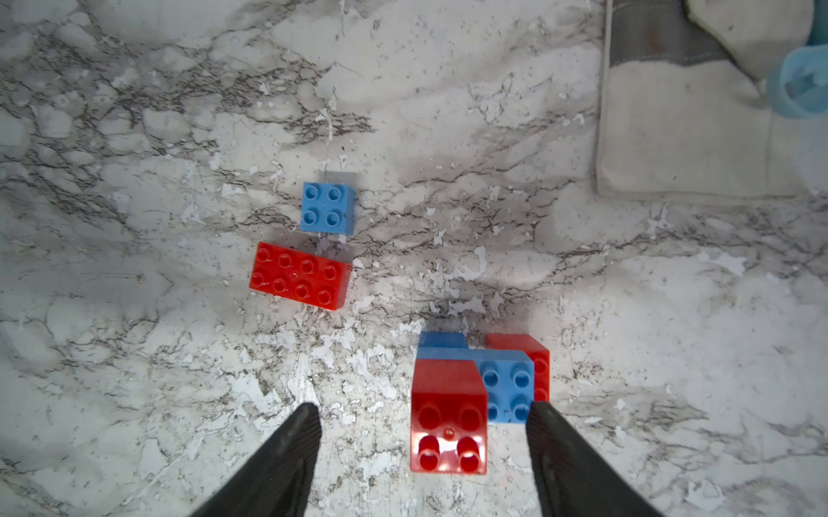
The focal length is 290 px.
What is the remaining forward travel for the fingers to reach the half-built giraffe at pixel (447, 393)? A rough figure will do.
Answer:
2 cm
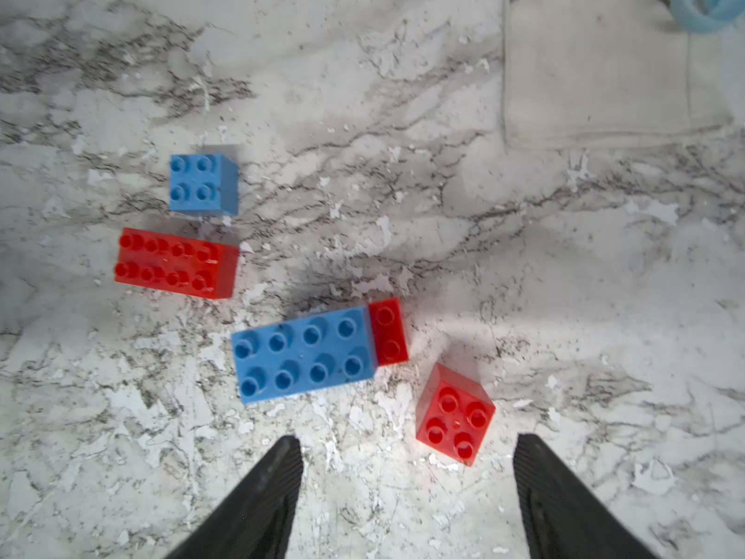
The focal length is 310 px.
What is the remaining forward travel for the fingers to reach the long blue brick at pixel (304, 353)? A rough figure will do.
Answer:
5 cm
